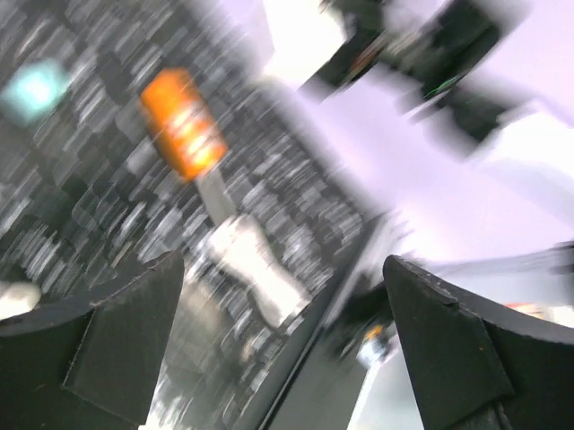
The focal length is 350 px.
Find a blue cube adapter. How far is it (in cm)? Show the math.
Pixel: (37, 89)
Endpoints: (16, 73), (52, 110)
Size in pixels = √((52 - 16)² + (110 - 73)²) = 52 px
Physical size ≈ 6.5 cm
Distance from the camera = focal length × physical size / size in pixels = 350 × 6.5 / 52 = 43.8 cm
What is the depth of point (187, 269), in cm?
49.7
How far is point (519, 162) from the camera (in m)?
0.376
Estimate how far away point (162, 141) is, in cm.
56.0
